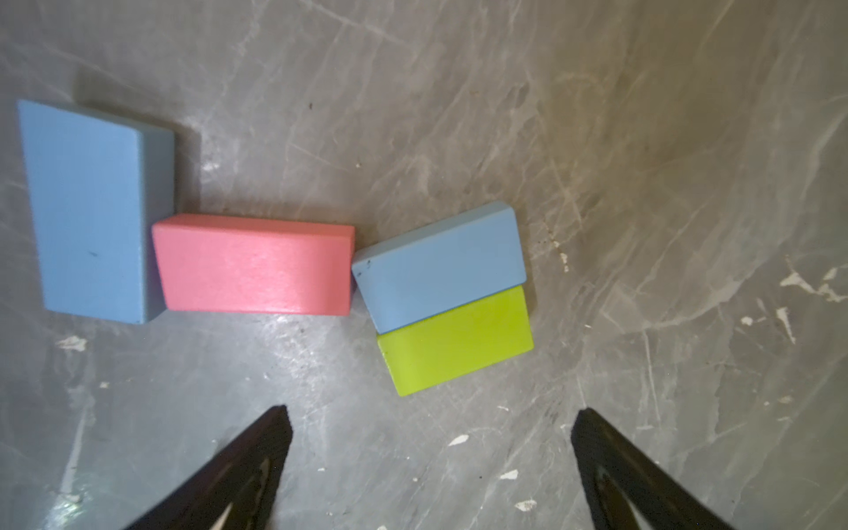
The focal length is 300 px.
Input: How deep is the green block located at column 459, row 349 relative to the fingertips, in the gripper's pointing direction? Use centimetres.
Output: 3 cm
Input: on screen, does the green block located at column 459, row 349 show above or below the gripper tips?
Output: above
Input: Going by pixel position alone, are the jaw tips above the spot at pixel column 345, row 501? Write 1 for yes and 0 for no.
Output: 1
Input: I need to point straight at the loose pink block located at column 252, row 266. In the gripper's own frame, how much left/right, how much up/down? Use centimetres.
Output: 6 cm to the left / 4 cm up
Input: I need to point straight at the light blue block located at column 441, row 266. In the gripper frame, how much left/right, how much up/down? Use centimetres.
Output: 1 cm to the right / 4 cm up
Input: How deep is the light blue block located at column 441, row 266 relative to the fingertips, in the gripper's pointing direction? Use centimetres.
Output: 3 cm
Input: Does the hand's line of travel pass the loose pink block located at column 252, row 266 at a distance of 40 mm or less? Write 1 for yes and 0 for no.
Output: 0
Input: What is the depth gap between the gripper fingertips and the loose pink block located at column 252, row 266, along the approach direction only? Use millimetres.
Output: 26 mm
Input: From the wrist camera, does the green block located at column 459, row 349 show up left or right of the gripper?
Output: right
